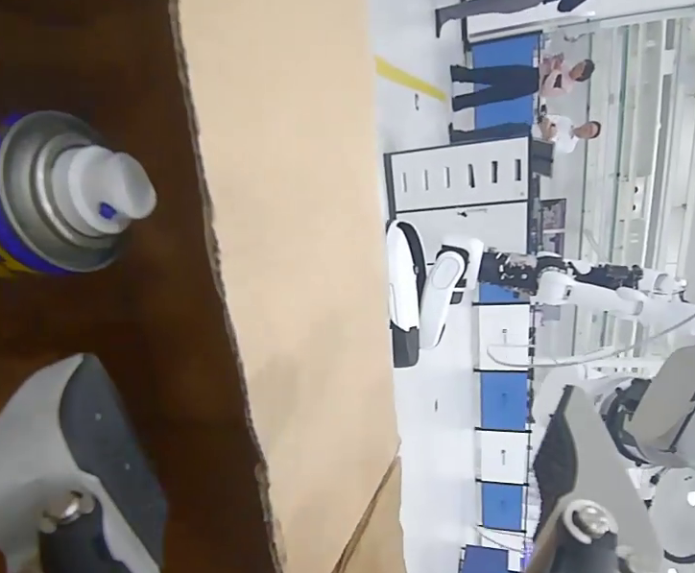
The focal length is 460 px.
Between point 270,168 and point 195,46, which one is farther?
point 270,168

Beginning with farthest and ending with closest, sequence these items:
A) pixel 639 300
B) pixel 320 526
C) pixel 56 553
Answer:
pixel 639 300
pixel 320 526
pixel 56 553

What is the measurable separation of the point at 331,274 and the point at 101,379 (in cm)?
8.8

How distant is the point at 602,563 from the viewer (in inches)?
2.77

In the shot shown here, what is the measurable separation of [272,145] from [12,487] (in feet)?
0.333

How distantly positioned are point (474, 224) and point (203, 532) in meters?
2.943

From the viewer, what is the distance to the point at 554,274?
200.5 centimetres

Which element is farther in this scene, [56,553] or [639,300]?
[639,300]

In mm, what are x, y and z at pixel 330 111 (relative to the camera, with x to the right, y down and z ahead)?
(-6, -59, 167)

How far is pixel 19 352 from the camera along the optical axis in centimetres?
20.1

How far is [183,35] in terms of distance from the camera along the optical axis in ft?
0.329

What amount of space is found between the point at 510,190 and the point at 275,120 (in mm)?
2950

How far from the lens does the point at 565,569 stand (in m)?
0.070

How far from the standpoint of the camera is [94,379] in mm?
99

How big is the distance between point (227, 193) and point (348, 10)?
0.105 meters

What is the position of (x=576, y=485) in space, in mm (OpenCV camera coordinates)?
(46, 39, 86)

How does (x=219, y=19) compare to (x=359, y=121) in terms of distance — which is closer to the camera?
(x=219, y=19)

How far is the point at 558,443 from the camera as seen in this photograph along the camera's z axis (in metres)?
0.101

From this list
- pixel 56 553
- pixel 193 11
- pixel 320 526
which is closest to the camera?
pixel 56 553

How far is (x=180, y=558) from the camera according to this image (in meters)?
0.158

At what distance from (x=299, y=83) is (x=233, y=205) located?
0.173 ft

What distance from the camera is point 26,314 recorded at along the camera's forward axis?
8.08 inches

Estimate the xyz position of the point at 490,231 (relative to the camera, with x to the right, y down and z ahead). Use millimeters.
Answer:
(870, -325, 2915)
